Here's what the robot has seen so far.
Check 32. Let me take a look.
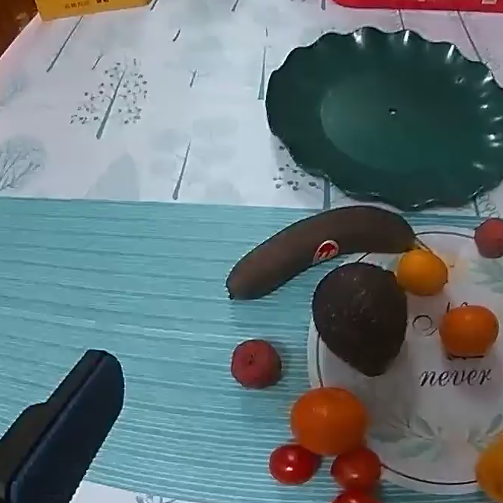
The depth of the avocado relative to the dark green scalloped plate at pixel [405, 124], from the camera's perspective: closer.
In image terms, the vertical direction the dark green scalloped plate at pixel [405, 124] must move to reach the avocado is down.
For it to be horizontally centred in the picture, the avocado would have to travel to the left.
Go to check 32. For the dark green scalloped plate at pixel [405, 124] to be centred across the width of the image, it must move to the left.
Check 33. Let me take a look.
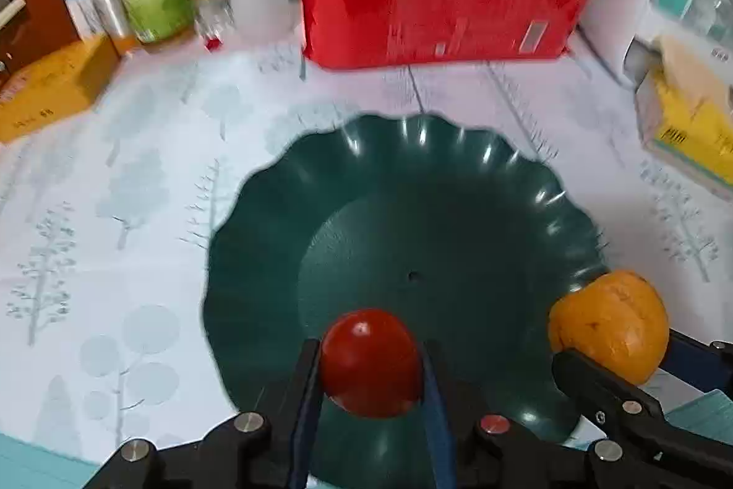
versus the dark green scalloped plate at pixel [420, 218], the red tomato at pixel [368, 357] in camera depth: closer
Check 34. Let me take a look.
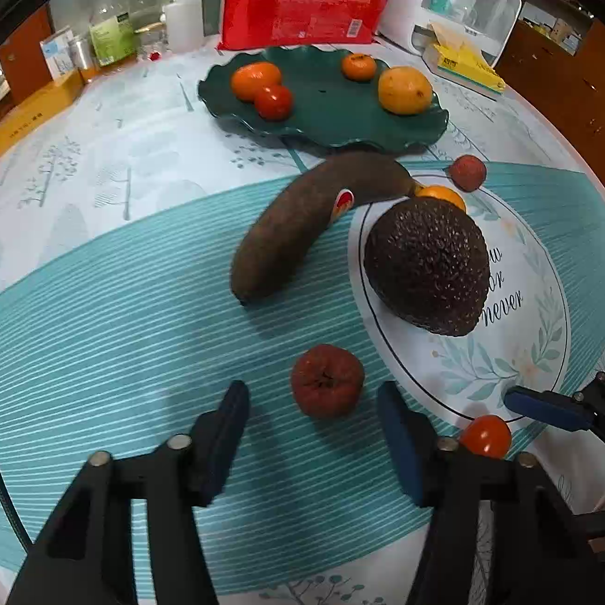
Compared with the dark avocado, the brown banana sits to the left in the photo.
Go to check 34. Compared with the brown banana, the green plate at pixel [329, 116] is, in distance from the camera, farther.
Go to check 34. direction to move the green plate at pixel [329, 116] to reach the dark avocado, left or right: right
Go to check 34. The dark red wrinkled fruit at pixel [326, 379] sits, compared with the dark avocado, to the left in the photo.
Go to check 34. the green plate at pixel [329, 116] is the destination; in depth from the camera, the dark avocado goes farther
